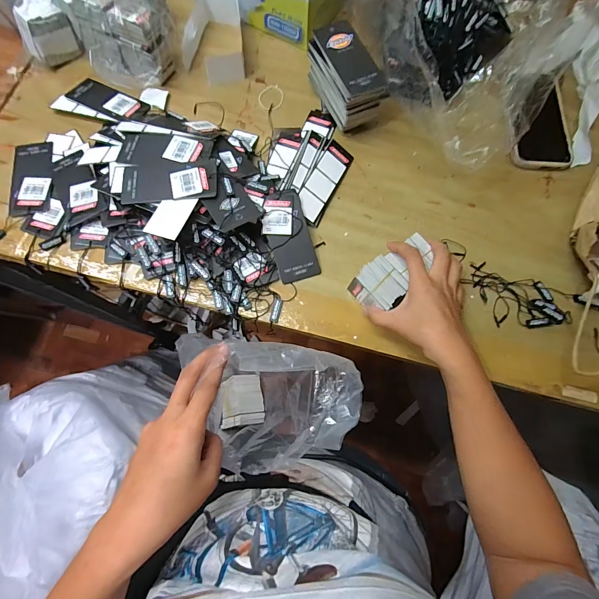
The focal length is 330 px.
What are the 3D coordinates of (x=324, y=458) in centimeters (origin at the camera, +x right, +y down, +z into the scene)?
(2.8, 18.0, 37.3)

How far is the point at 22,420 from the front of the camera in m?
0.748

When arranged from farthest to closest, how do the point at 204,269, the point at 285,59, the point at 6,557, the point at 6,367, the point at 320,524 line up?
the point at 6,367 → the point at 6,557 → the point at 285,59 → the point at 204,269 → the point at 320,524

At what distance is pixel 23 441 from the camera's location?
0.740 meters

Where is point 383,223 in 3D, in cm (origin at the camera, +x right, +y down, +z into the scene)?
(10.9, -9.9, 43.0)

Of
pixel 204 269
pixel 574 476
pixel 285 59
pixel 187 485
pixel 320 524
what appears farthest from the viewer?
pixel 574 476

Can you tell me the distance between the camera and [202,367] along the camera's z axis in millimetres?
266

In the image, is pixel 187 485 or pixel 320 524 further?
pixel 320 524

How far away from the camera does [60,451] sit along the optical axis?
0.696 metres

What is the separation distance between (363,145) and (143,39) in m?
0.314

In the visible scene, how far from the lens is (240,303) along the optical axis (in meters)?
0.389

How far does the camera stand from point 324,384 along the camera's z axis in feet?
1.090

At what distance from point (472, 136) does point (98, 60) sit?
496 millimetres

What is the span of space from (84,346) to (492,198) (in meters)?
1.411

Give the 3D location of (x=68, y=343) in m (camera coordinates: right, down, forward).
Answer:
(-0.874, 0.165, 1.257)

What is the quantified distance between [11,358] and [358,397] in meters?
1.397

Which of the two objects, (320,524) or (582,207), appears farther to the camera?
(582,207)

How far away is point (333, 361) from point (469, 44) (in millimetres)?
473

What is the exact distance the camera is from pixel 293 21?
0.477m

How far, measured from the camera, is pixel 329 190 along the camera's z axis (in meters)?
0.426

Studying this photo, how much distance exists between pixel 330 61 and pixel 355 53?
0.033 metres

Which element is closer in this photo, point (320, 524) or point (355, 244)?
point (320, 524)

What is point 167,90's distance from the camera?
47.8cm
